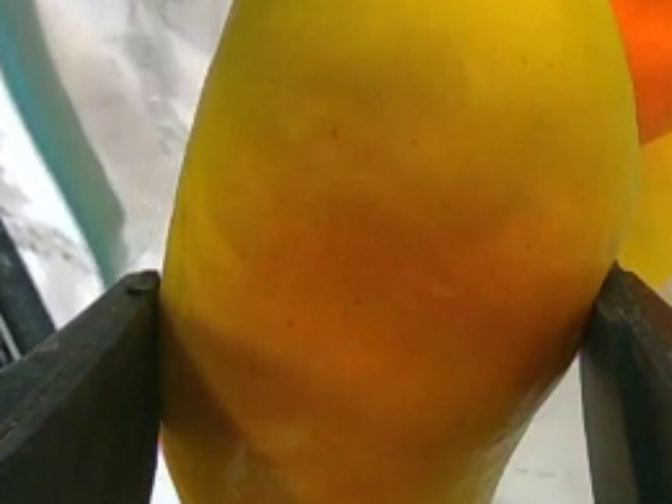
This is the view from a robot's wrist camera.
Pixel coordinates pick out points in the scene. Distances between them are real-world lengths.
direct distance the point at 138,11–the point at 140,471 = 11.1 inches
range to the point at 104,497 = 4.1 inches
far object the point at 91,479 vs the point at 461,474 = the point at 461,474
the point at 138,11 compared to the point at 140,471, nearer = the point at 140,471
